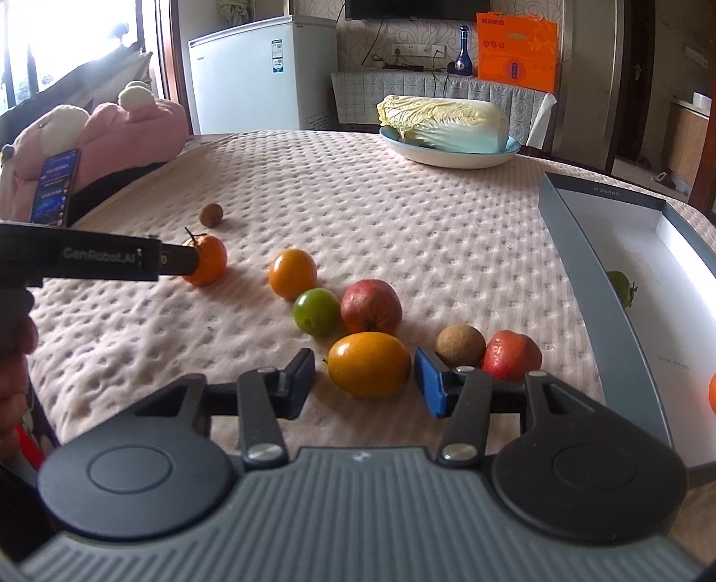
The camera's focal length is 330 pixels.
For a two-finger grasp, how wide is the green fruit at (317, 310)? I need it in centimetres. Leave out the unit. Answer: 2.7
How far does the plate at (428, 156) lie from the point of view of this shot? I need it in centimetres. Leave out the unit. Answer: 38.7
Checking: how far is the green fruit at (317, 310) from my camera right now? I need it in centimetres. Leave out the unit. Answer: 17.8
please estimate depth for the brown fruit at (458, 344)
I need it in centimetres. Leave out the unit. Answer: 15.6
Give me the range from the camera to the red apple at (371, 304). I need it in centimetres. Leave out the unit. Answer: 17.0
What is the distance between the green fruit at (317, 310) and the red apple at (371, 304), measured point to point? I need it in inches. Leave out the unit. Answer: 1.2
